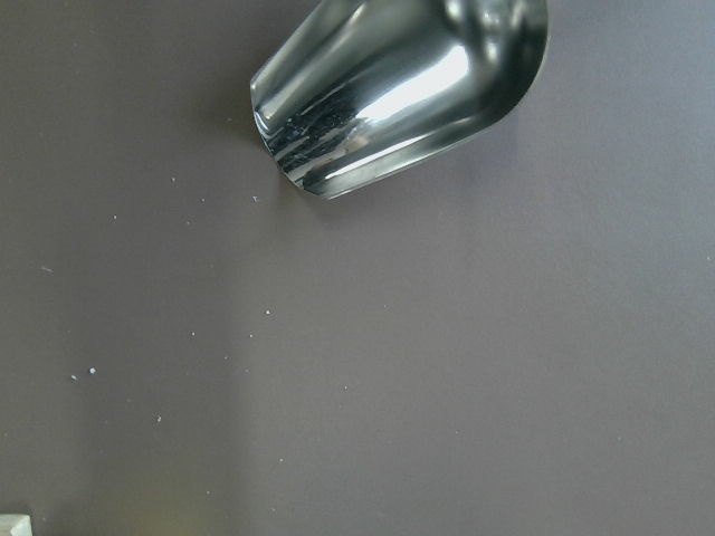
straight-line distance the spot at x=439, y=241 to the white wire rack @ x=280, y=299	not in view
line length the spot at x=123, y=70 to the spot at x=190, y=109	3.9 cm
